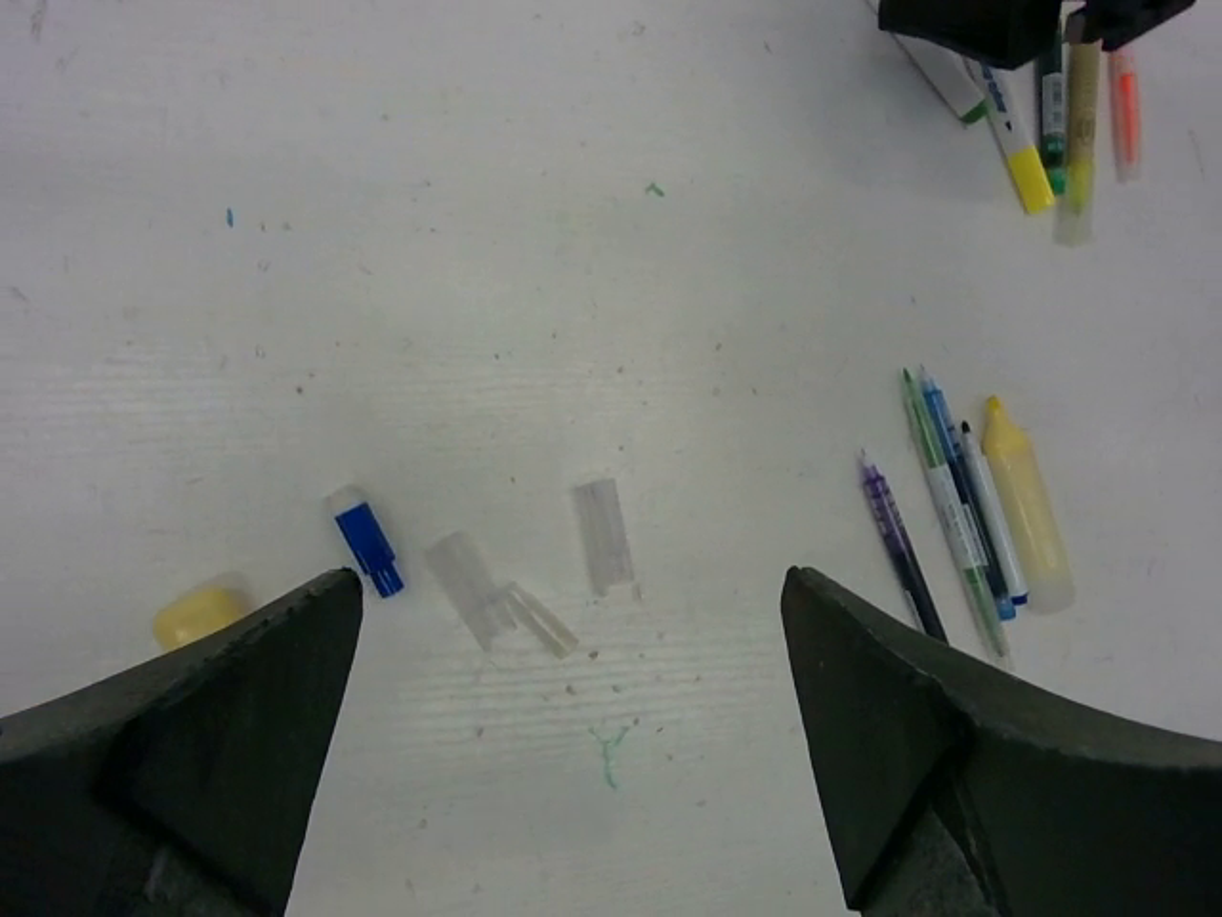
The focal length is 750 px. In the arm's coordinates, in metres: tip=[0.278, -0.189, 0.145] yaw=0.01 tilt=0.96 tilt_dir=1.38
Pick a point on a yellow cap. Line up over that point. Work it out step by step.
Yellow cap: at (1028, 172)
Spot straight below the gripper: (497, 560)
Gap right in the image ≈ 0.250 m
Gap up in the image ≈ 0.185 m
Image right, in the arm's axes = (cos(yaw), sin(yaw)) = (cos(0.01), sin(0.01)) = (1.000, 0.010)
Image up, in the arm's axes = (-sin(yaw), cos(yaw)) = (-0.010, 1.000)
Move = gap right × image right + gap up × image up = 0.250 × (1.000, 0.010) + 0.185 × (-0.010, 1.000) = (0.248, 0.188) m
New position = tip + move = (0.278, -0.189) + (0.248, 0.188) = (0.526, -0.001) m
Length of the move = √(0.248² + 0.188²) = 0.311 m
Lined up before moving (within 0.02 m)? 0.311 ≥ 0.02, so no
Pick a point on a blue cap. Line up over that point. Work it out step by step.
Blue cap: at (358, 524)
Spot straight below the gripper: (497, 560)
Gap right in the image ≈ -0.049 m
Gap up in the image ≈ 0.013 m
Image right, in the arm's axes = (cos(yaw), sin(yaw)) = (cos(0.01), sin(0.01)) = (1.000, 0.010)
Image up, in the arm's axes = (-sin(yaw), cos(yaw)) = (-0.010, 1.000)
Move = gap right × image right + gap up × image up = -0.049 × (1.000, 0.010) + 0.013 × (-0.010, 1.000) = (-0.049, 0.013) m
New position = tip + move = (0.278, -0.189) + (-0.049, 0.013) = (0.229, -0.176) m
Length of the move = √((-0.049)² + 0.013²) = 0.051 m
Lined up before moving (within 0.02 m)? 0.051 ≥ 0.02, so no
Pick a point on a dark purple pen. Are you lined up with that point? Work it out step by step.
Dark purple pen: at (875, 488)
Spot straight below the gripper: (497, 560)
Gap right in the image ≈ 0.163 m
Gap up in the image ≈ 0.030 m
Image right, in the arm's axes = (cos(yaw), sin(yaw)) = (cos(0.01), sin(0.01)) = (1.000, 0.010)
Image up, in the arm's axes = (-sin(yaw), cos(yaw)) = (-0.010, 1.000)
Move = gap right × image right + gap up × image up = 0.163 × (1.000, 0.010) + 0.030 × (-0.010, 1.000) = (0.163, 0.032) m
New position = tip + move = (0.278, -0.189) + (0.163, 0.032) = (0.441, -0.157) m
Length of the move = √(0.163² + 0.032²) = 0.166 m
Lined up (within 0.02 m)? 0.166 ≥ 0.02, so no
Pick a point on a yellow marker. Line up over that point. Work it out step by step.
Yellow marker: at (1007, 447)
Spot straight below the gripper: (497, 560)
Gap right in the image ≈ 0.231 m
Gap up in the image ≈ 0.050 m
Image right, in the arm's axes = (cos(yaw), sin(yaw)) = (cos(0.01), sin(0.01)) = (1.000, 0.010)
Image up, in the arm's axes = (-sin(yaw), cos(yaw)) = (-0.010, 1.000)
Move = gap right × image right + gap up × image up = 0.231 × (1.000, 0.010) + 0.050 × (-0.010, 1.000) = (0.231, 0.052) m
New position = tip + move = (0.278, -0.189) + (0.231, 0.052) = (0.509, -0.137) m
Length of the move = √(0.231² + 0.052²) = 0.237 m
Lined up before moving (within 0.02 m)? 0.237 ≥ 0.02, so no
